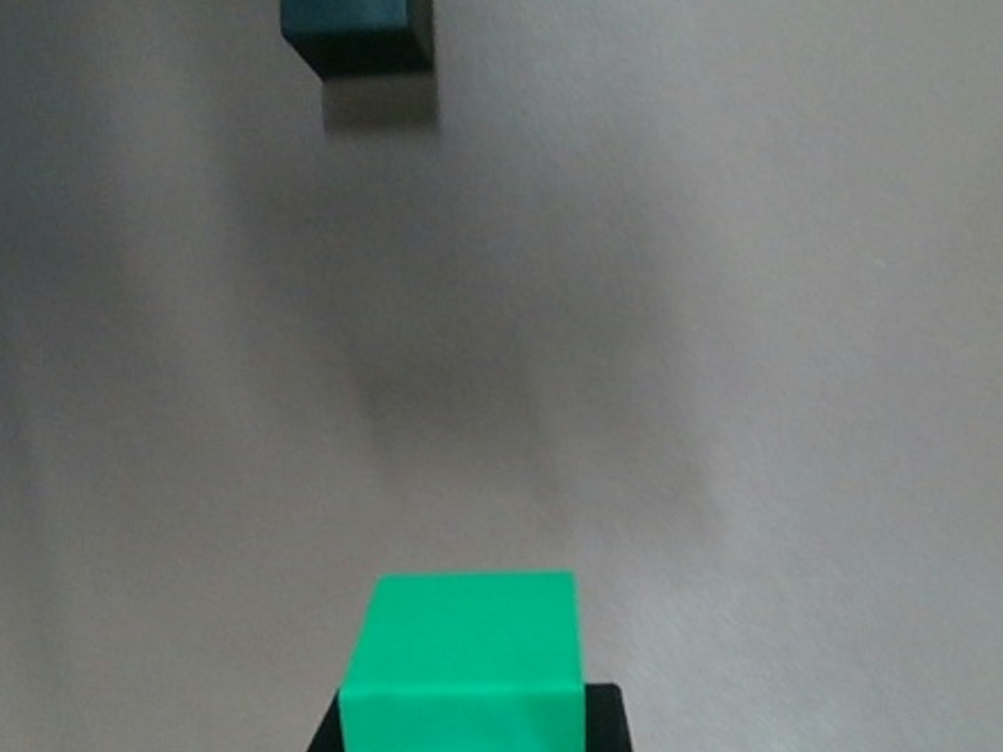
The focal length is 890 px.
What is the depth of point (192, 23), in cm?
27.1
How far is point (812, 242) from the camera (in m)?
0.257
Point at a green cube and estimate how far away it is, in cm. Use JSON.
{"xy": [463, 700], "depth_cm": 12.0}
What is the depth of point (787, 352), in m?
0.258
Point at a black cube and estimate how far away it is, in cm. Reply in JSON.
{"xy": [356, 5], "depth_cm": 23.1}
